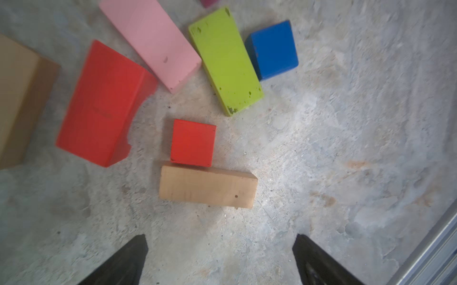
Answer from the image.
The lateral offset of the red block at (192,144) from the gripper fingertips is 2.0 cm to the left.
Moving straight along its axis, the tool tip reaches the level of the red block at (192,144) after 4.6 cm.
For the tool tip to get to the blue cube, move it 3.6 cm to the right, 10.0 cm up and 7.4 cm forward.
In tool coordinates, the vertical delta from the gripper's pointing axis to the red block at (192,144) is 3.9 cm up.
